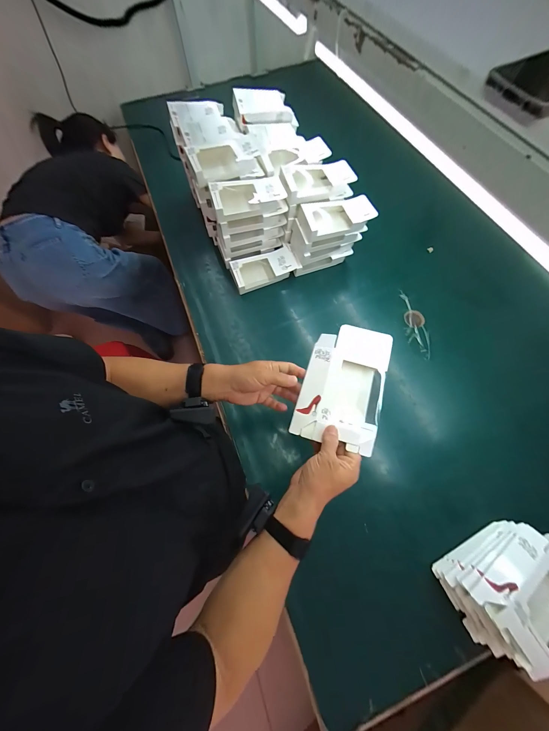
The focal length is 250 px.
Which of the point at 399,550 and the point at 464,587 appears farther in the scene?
the point at 399,550

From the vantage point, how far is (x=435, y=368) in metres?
0.678

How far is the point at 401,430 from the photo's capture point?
1.997 feet

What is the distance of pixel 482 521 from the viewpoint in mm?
545

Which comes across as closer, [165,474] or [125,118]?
[165,474]

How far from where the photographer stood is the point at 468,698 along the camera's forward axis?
52.7 centimetres

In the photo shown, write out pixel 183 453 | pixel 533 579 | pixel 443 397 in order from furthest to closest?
1. pixel 443 397
2. pixel 533 579
3. pixel 183 453

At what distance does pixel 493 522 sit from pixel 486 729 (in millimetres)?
364

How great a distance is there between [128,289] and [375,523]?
44.75 inches

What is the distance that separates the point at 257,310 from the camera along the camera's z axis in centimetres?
75.3

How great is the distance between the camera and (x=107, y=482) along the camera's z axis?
0.219 metres

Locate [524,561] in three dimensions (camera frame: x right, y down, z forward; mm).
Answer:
(449, 351, 448)

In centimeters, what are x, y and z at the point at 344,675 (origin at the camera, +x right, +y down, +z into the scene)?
(13.0, 57.6, 46.3)

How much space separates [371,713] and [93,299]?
3.980ft

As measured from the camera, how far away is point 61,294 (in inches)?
31.56

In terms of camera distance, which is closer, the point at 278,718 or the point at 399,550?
the point at 399,550

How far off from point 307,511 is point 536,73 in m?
0.589

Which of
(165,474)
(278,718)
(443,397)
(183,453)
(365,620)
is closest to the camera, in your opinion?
(165,474)

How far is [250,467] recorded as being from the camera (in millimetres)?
586

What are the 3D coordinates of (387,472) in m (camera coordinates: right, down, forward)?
(0.264, 0.249, 0.580)

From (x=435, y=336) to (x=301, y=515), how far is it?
633 mm

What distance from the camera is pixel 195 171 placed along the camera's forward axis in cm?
62.7

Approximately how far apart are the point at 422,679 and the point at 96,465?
68.8cm
